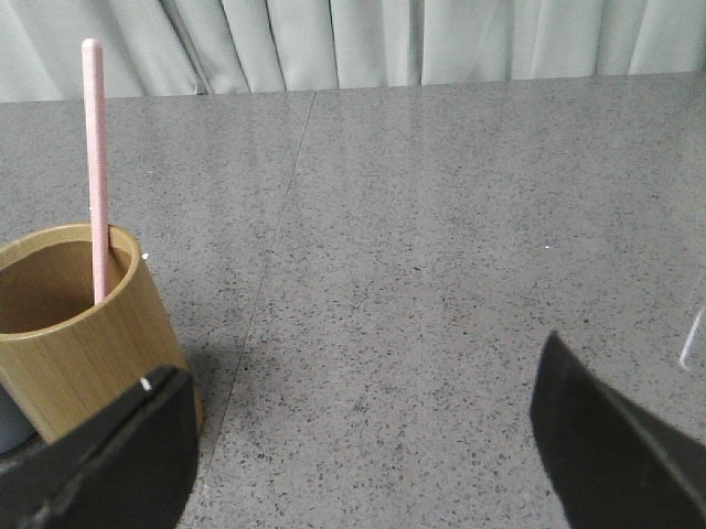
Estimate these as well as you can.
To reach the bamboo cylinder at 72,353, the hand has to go left.
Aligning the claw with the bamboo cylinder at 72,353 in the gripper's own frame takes 12.2 cm to the left and 5.1 cm down.
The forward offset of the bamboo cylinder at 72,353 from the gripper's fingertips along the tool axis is 10.4 cm.
